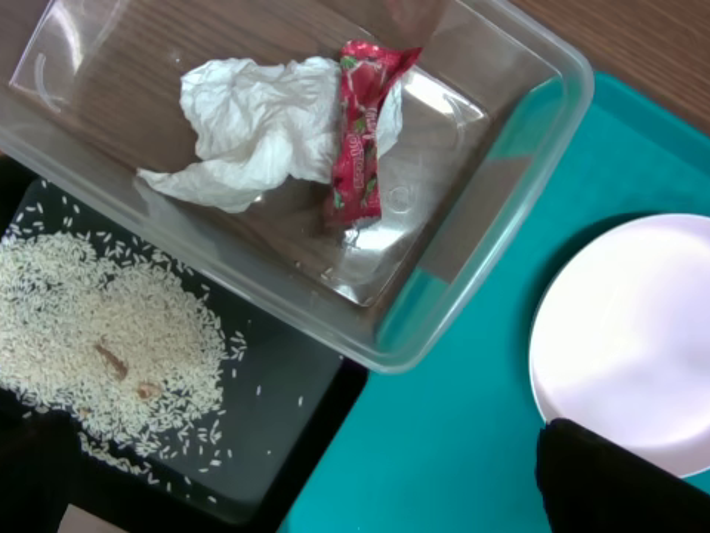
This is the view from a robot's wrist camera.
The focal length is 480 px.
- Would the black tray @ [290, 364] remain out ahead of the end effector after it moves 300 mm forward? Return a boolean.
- false
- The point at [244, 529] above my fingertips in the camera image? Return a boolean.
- False.
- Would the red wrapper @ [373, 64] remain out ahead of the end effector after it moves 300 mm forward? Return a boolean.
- false
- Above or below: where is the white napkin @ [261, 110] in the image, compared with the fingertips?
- In the image, the white napkin @ [261, 110] is above the fingertips.
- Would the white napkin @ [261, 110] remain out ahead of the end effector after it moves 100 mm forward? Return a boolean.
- true
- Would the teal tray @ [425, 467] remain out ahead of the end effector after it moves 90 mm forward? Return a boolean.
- true
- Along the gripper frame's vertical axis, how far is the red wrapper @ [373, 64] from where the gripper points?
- It's 55 mm up.
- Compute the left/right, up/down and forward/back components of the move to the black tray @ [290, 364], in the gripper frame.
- It's 15 mm left, 140 mm down and 206 mm forward.
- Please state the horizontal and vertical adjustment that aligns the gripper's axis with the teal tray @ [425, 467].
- The sideways and vertical offset from the gripper's axis to the teal tray @ [425, 467] is 84 mm right and 215 mm down.
